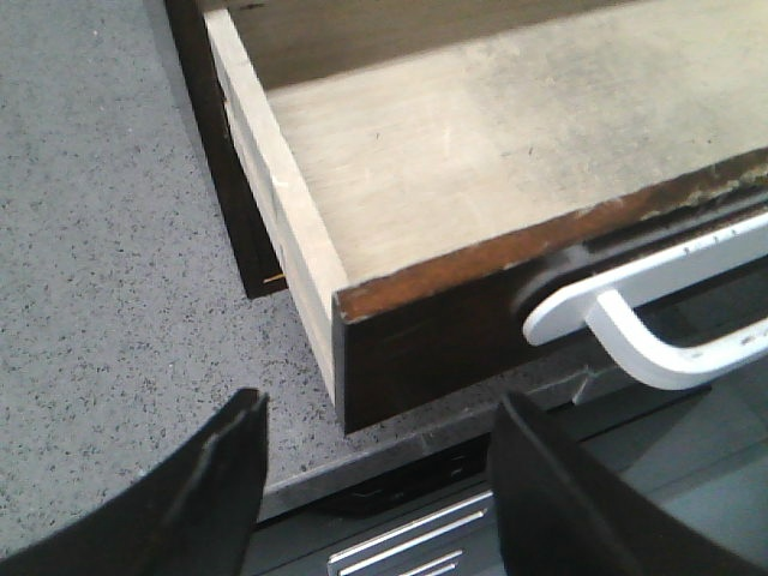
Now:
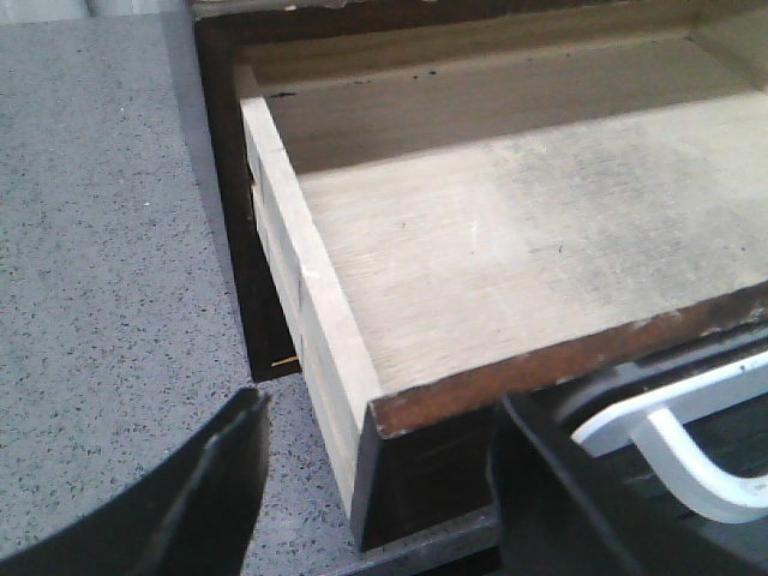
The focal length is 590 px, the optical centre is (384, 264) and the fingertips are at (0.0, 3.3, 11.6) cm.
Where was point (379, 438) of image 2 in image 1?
[343, 323]
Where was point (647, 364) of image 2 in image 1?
[596, 250]
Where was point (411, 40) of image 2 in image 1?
out of view
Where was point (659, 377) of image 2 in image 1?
[606, 262]
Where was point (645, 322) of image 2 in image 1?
[588, 209]
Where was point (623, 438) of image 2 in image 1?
[577, 321]
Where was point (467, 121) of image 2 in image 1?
[440, 25]
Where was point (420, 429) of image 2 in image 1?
[380, 314]
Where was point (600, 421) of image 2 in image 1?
[551, 304]
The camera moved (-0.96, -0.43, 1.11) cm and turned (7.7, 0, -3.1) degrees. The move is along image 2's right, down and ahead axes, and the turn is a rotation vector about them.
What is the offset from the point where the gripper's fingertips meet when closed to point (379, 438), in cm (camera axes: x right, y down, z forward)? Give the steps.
Same point in image 1: (343, 323)
Lens distortion: small
With the camera's turn undone = (343, 323) rotated by (-7.7, 0, 3.1) degrees = (337, 402)
Parallax in x = 337 - 379 = -42 px
Pixels from centre = 337 - 384 = -47 px
Depth = (focal length * move right - pixels from centre * move ahead) / parallax = (590 * (-0.96) - (-47) * 1.11) / (-42) = (-566.4 - (-52.17)) / (-42) = -514.23 / (-42) = 12.2 cm
Right of the camera = (x - centre x) * depth / focal length = (379 - 384) * 12.2 / 590 = -0.1 cm
Down from the camera = (y - centre y) * depth / focal length = (438 - 264) * 12.2 / 590 = 3.6 cm
From the fingertips = (right, down, depth) - fingertips = (-0.1, 3.6, 12.2) - (0.0, 3.3, 11.6) = (-0.1, 0.3, 0.6) cm
If I closed now, would that point be between the fingertips? yes
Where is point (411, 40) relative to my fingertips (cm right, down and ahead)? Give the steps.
Same point in image 1: out of view, so can't triangulate
Depth ≈ 32.8 cm
Right of the camera = (x - centre x) * depth / focal length = (411 - 384) * 32.8 / 590 = 1.5 cm
Down from the camera = (y - centre y) * depth / focal length = (40 - 264) * 32.8 / 590 = -12.5 cm
From the fingertips = (right, down, depth) - fingertips = (1.5, -12.5, 32.8) - (0.0, 3.3, 11.6) = (1.5, -15.8, 21.2) cm
If I closed now, would that point be between the fingertips? no
